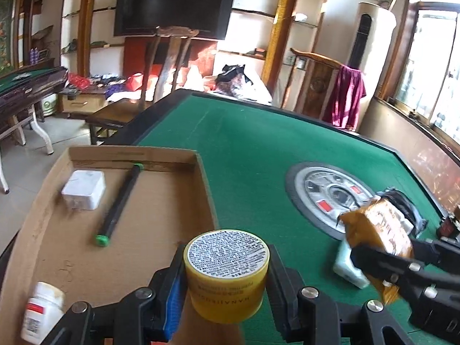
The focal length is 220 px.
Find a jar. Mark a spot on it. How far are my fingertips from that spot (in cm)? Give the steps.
Where the fingertips would meet: at (226, 250), depth ≈ 13.1 cm
Jar: at (226, 271), depth ≈ 9.0 cm
Forward = object depth − fingertip depth = 9.0 − 13.1 = -4.1 cm
Right of the fingertips ≈ 0.0 cm
Down from the fingertips ≈ -0.2 cm
Straight-line distance = √(forward² + right² + down²) = √((-4.1)² + 0.0² + (-0.2)²) = 4.1 cm
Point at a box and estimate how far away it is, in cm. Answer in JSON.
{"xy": [188, 196], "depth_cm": 29.1}
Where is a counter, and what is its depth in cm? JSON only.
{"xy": [264, 137], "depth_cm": 49.6}
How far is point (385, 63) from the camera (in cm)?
140.8
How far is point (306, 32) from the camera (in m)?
1.60
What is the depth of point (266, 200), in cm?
32.5
